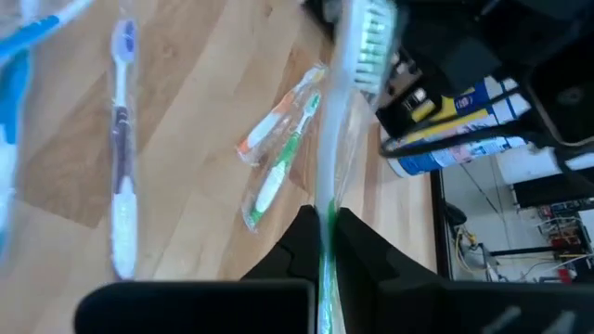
How far apart are the spot at pixel column 145, row 269 and the spot at pixel column 496, row 196 in real space, point to point (inches)? Round it. -> roughly 223 in
Which has the larger distance to the camera, the spot at pixel column 316, row 47 or the spot at pixel column 471, row 179? -> the spot at pixel column 471, row 179
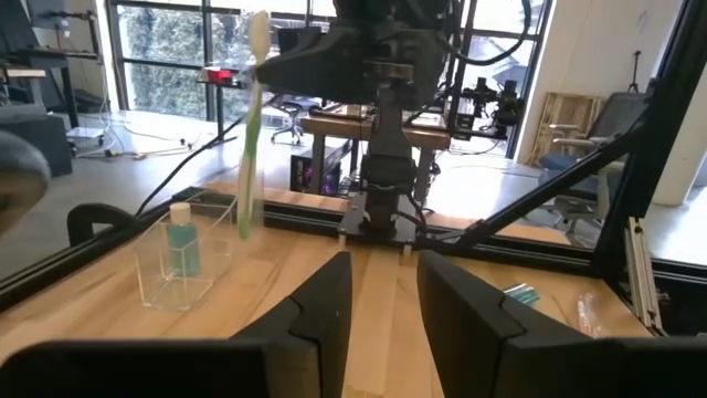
How far apart are the spot at pixel column 185, row 257 and the spot at pixel column 599, row 135 in real space, point to point (inches)? Round it. -> roughly 125 in
Which has the larger distance to the camera, the spot at pixel column 542, row 72 or the spot at pixel column 652, row 187? -> the spot at pixel column 542, row 72
